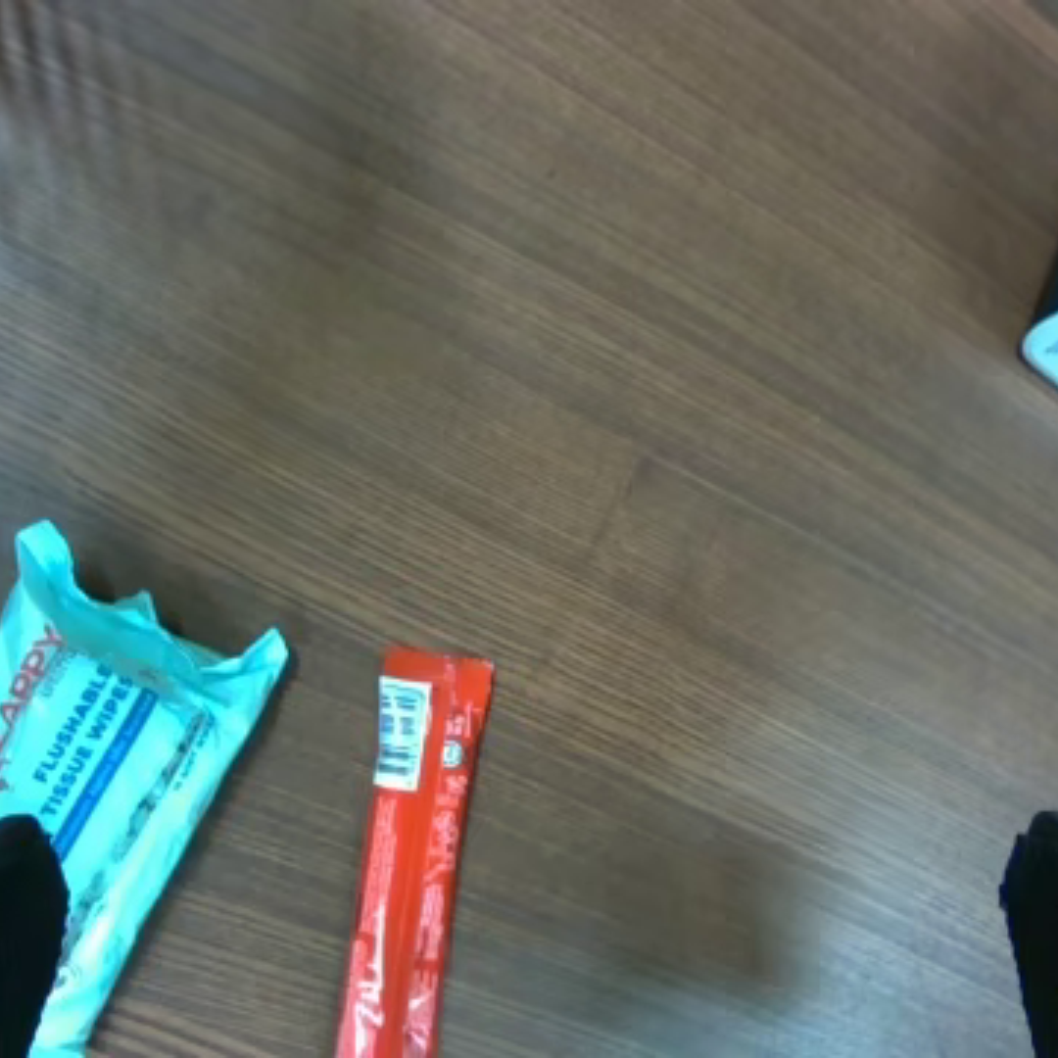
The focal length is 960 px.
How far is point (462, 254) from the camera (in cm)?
32.3
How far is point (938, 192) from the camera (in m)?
0.40
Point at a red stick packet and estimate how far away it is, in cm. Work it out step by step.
Location: (436, 689)
Opposite edges: (365, 852), (456, 862)
Size in pixels = sqrt((456 - 365)^2 + (862 - 852)^2) = 92 px
True size ≈ 2.7 cm
Distance = focal length * true size / size in pixels = 960 * 2.7 / 92 = 28.2 cm
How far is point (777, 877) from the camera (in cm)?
33.9
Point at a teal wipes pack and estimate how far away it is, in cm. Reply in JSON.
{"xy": [98, 739], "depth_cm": 24.1}
